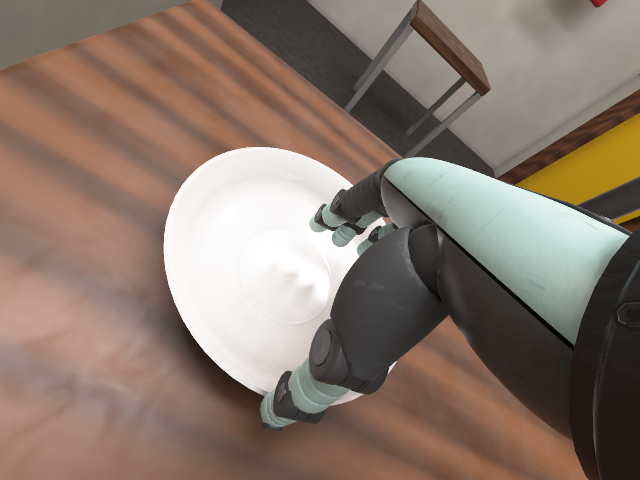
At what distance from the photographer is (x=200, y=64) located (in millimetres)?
286

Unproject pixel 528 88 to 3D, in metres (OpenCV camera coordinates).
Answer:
(1.931, -1.403, 2.626)

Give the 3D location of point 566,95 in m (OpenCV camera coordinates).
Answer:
(2.257, -1.323, 2.596)

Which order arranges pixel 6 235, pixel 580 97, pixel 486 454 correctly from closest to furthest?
pixel 6 235 → pixel 486 454 → pixel 580 97

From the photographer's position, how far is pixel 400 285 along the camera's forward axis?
0.243 ft

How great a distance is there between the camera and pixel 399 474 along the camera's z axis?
20.0 cm

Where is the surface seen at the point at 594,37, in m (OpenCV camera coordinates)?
(2.202, -1.624, 2.274)

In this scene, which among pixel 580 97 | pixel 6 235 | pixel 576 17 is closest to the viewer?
pixel 6 235

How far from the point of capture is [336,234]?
0.207m

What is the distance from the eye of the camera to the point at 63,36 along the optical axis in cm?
82.7

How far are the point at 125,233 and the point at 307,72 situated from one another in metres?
2.089

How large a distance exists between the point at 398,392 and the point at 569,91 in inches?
138.93

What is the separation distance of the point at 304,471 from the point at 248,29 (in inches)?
86.93

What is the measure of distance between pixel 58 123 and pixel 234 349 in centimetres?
18.6

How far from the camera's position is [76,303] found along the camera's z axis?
148mm

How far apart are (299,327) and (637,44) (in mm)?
3628

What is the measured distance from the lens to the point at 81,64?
21.4 cm

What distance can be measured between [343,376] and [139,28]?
0.344 metres

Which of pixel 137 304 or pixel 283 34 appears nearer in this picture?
pixel 137 304

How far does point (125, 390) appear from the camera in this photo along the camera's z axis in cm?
14.3

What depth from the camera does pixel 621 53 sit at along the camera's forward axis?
90.73 inches

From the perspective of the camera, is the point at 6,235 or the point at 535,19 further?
the point at 535,19
